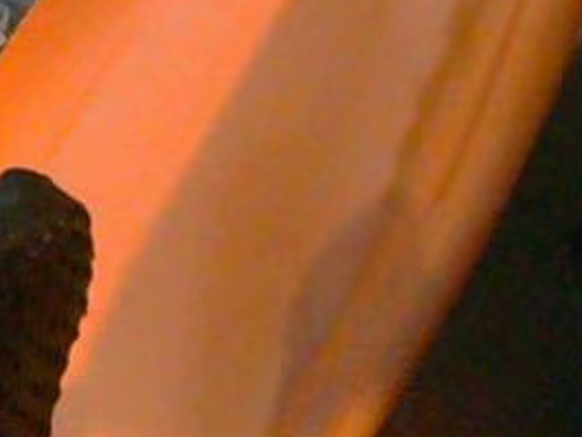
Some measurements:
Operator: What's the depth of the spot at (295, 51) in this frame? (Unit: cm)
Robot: ~17.3 cm
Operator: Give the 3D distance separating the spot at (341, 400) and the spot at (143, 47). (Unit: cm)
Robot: ~17.4 cm
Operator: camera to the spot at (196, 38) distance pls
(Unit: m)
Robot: ~0.217 m
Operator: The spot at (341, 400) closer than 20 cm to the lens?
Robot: yes
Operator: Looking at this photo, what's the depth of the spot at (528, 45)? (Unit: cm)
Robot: ~8.5 cm
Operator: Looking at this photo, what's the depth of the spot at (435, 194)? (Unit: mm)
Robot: ~86 mm
